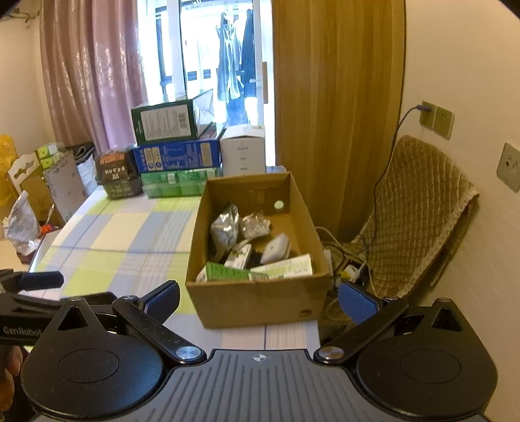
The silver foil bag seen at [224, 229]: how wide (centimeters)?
6.6 cm

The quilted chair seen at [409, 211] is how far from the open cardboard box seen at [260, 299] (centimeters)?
62.2 cm

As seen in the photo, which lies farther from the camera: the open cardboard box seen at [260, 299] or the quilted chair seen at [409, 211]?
The quilted chair

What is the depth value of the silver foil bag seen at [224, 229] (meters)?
0.551 m

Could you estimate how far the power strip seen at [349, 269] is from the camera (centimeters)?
82.6 cm

